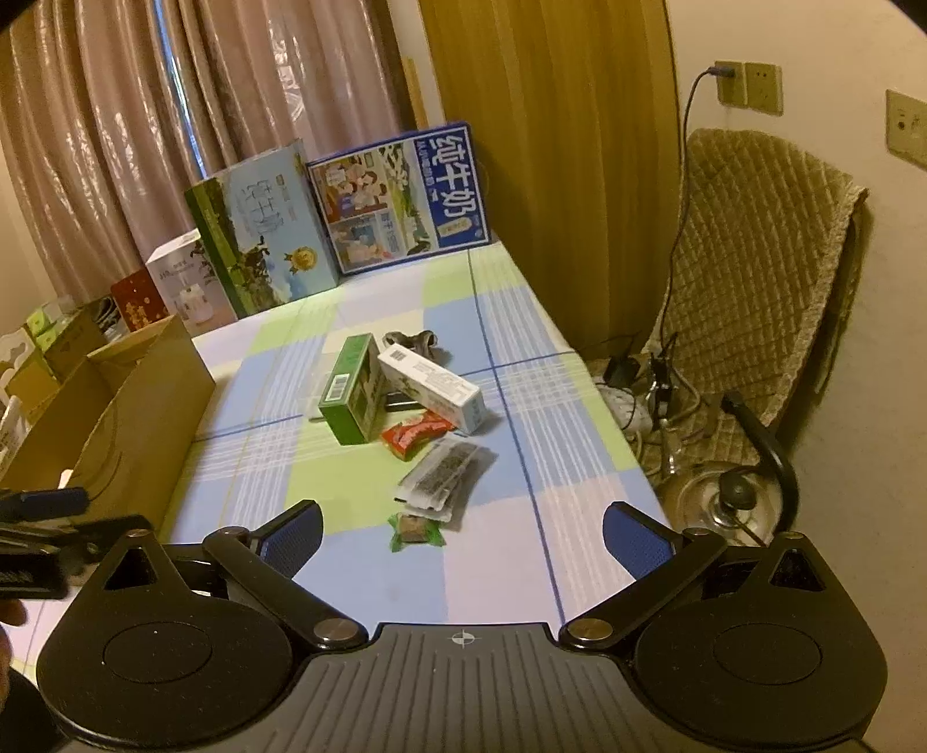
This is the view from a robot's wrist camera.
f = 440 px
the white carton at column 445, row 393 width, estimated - 4cm
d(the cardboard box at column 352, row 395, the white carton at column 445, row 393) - 9cm
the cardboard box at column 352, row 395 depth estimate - 41cm
